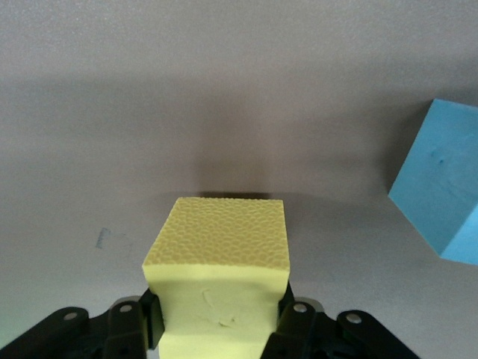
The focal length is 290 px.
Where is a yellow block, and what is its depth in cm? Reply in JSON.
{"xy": [216, 267], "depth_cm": 11.6}
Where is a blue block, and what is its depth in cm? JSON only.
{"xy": [434, 191], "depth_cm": 13.6}
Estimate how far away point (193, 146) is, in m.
0.170
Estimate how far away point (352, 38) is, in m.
0.141
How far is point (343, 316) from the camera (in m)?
0.110
